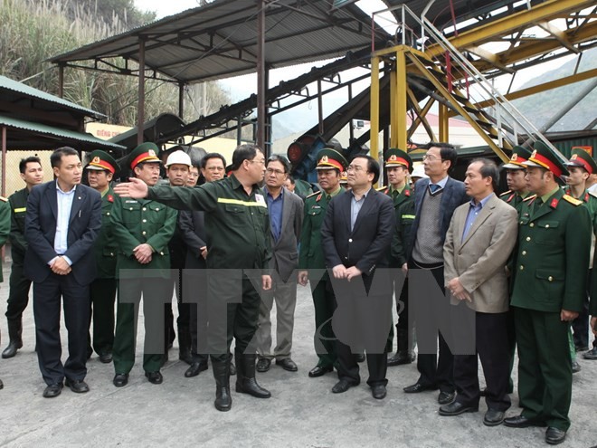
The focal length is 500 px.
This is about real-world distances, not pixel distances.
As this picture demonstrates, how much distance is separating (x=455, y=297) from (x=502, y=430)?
89 cm

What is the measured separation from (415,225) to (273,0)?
7400mm

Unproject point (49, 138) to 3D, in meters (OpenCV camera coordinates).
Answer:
(-5.69, -1.94, 11.47)

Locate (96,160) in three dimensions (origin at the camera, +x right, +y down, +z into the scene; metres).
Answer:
(-1.89, -0.59, 4.71)

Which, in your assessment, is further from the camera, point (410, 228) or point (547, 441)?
point (410, 228)

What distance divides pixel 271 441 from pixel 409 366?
1.85 meters

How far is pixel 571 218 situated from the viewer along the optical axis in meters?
3.06

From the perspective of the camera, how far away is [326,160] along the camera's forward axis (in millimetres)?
4594

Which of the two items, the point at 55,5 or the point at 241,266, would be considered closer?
the point at 241,266

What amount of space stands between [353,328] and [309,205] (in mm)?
1254

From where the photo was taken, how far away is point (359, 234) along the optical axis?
3930mm

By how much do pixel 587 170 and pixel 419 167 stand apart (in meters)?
1.70

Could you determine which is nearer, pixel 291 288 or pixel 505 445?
pixel 505 445

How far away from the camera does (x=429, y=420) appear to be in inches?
134

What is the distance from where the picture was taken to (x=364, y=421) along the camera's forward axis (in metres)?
3.39

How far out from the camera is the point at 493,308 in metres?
3.33

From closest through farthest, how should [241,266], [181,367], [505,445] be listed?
1. [505,445]
2. [241,266]
3. [181,367]

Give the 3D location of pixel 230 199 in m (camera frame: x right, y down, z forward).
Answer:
(-0.51, -0.18, 3.73)

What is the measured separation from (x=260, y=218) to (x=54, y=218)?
5.28 feet

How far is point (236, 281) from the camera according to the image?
3697 mm

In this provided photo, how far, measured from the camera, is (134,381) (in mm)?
4145

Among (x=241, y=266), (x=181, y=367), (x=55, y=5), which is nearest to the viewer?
(x=241, y=266)

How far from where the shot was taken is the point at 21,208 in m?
5.00
